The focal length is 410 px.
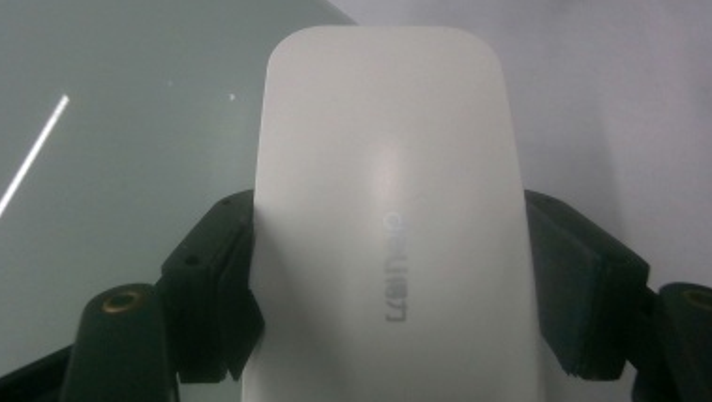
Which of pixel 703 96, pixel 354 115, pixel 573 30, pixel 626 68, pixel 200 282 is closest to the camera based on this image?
pixel 200 282

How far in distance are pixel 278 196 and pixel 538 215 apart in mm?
51

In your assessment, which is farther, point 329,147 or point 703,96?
point 703,96

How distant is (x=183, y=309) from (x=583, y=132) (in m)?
0.174

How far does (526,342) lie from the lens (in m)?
0.073

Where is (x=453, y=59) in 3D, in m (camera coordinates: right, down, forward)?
(0.022, -0.032, 0.092)

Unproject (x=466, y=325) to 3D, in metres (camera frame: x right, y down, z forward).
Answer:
(0.019, 0.022, 0.072)

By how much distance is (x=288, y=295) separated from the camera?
7.3 centimetres

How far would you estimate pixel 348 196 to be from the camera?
3.11 inches

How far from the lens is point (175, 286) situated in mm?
65

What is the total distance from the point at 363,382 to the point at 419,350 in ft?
0.036

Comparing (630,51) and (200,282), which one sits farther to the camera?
(630,51)

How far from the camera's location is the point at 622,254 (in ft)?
0.214

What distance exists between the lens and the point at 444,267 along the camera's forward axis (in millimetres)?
75

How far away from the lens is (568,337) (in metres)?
0.070

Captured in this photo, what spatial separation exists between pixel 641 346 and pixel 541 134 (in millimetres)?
141

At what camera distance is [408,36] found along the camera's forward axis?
3.70 inches
